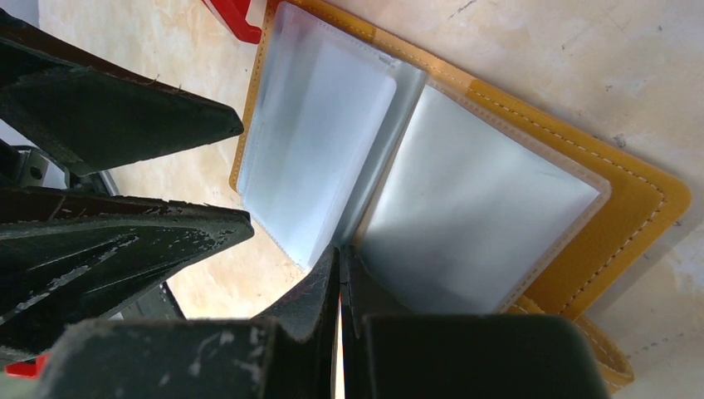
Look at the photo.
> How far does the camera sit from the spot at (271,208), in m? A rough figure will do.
About 0.16 m from the camera.
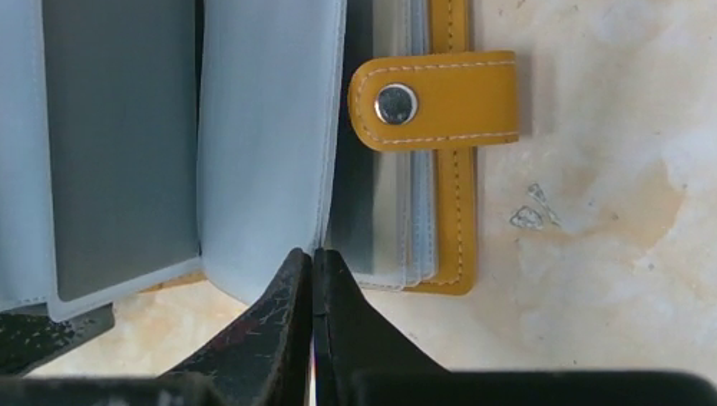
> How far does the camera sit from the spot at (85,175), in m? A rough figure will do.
About 0.15 m from the camera.
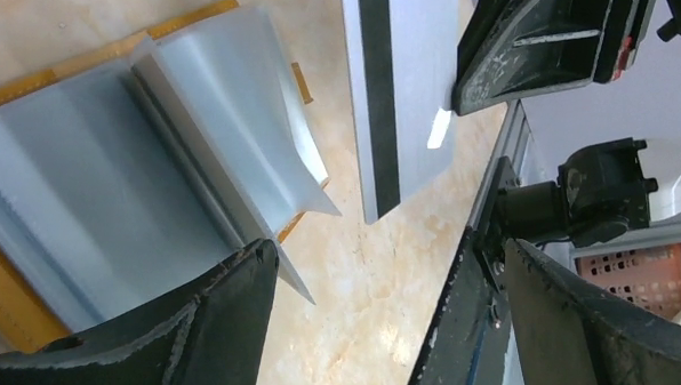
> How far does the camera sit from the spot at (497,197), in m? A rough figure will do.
About 0.52 m from the camera.
